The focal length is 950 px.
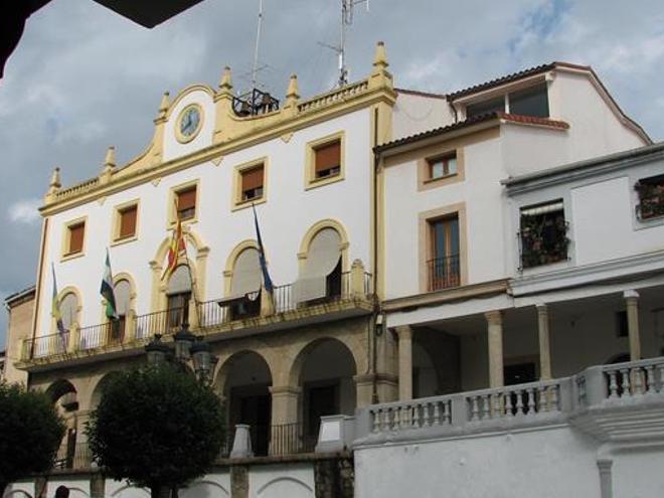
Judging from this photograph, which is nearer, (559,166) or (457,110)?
(559,166)

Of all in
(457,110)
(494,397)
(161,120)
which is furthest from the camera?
(161,120)

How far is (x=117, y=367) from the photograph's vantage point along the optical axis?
2940 centimetres

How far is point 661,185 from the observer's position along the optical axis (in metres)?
20.1

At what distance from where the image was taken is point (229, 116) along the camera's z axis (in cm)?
2938

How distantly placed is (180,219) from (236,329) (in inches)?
212

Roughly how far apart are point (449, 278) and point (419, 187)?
8.58 feet

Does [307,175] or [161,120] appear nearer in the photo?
[307,175]

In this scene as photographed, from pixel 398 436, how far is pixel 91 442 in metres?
6.34

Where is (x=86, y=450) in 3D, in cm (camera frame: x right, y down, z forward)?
(-763, 624, 2956)

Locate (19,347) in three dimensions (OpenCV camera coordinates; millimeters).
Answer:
(-11560, 3650, 35343)

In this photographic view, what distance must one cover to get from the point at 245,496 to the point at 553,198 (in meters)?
10.5

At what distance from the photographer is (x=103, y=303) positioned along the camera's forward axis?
30901 mm

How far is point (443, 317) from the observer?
22.4 metres

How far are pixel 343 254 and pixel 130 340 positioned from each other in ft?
26.3

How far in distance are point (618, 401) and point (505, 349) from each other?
7315mm

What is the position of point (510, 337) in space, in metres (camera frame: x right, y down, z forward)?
(4.55, 2.26, 24.03)

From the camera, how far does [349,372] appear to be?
27.0 m

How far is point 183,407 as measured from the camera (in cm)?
1791

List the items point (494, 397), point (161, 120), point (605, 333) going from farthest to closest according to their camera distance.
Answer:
1. point (161, 120)
2. point (605, 333)
3. point (494, 397)

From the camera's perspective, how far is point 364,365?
23.2 m

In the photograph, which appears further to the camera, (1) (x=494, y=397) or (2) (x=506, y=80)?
(2) (x=506, y=80)

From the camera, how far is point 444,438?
63.5 feet
